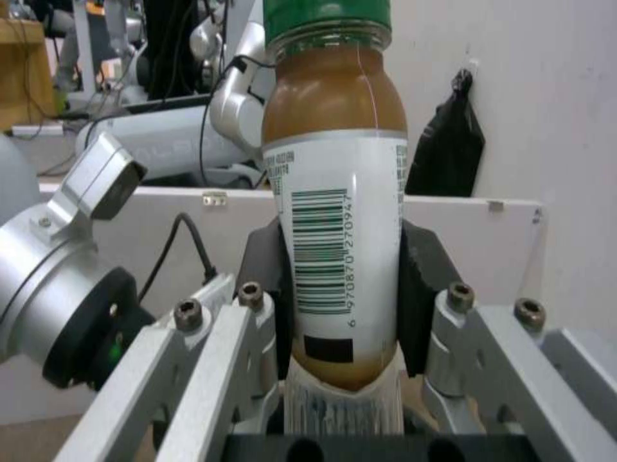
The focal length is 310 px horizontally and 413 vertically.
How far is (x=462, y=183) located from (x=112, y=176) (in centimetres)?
113.4

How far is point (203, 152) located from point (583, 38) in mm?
1012

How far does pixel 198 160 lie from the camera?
0.916 metres

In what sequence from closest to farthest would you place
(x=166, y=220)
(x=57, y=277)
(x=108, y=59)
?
(x=57, y=277) → (x=166, y=220) → (x=108, y=59)

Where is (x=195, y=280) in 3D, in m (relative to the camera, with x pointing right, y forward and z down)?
(-0.233, 0.645, 0.072)

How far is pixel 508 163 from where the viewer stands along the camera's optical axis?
3.161 ft

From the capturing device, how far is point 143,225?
59.1cm

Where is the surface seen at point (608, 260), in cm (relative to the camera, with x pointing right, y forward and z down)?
(68.9, 71.3, 4.5)

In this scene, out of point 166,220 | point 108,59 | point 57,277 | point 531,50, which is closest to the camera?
point 57,277

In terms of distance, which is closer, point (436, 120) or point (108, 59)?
point (436, 120)

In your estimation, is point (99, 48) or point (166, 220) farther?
point (99, 48)

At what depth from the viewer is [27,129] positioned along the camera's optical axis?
6.203 ft

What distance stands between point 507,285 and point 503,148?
1.090ft

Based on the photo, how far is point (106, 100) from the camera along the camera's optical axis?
7.928 ft

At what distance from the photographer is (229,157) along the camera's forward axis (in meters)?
0.947

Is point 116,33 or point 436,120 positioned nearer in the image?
point 436,120

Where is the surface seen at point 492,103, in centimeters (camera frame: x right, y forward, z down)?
(60.9, 102.4, -32.5)

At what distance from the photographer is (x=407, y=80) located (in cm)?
151.1

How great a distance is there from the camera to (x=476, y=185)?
1090 mm

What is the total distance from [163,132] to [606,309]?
115.5 cm

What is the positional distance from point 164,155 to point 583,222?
1.102 m

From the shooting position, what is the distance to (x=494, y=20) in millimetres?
1016

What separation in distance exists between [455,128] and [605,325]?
2.039 ft
